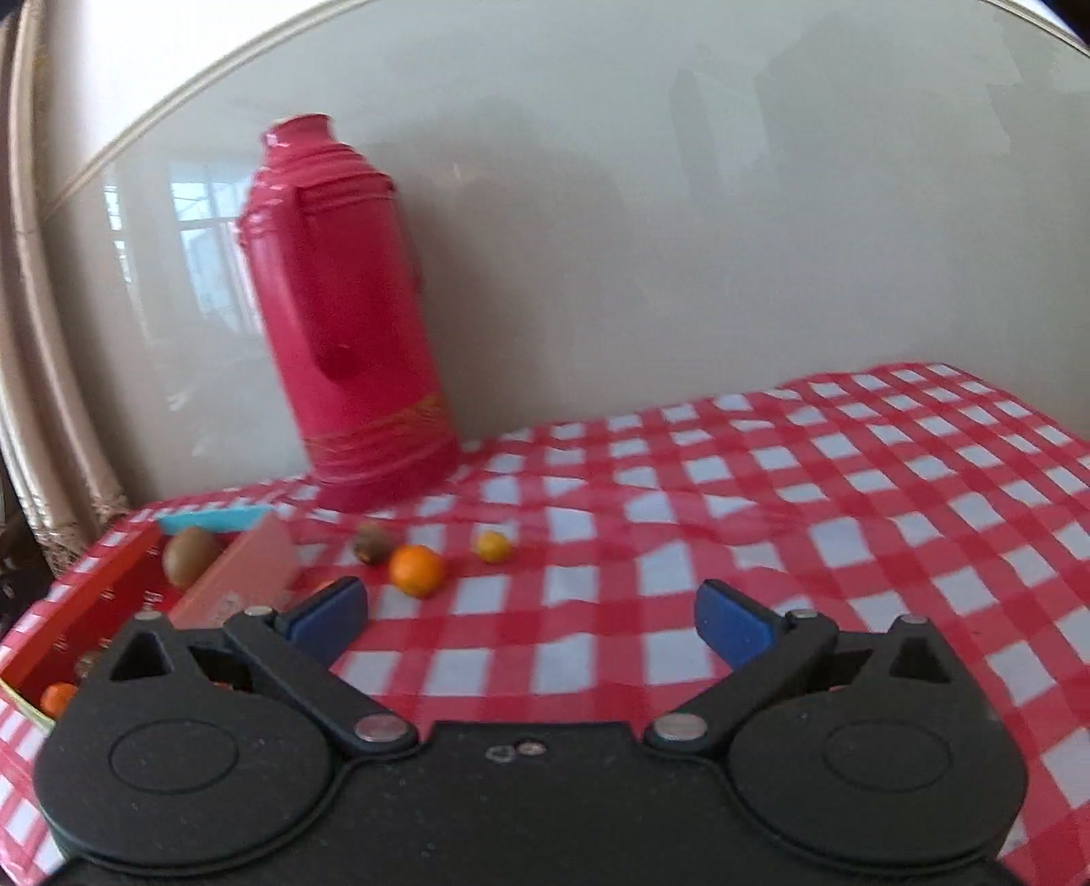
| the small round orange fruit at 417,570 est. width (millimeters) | 35 |
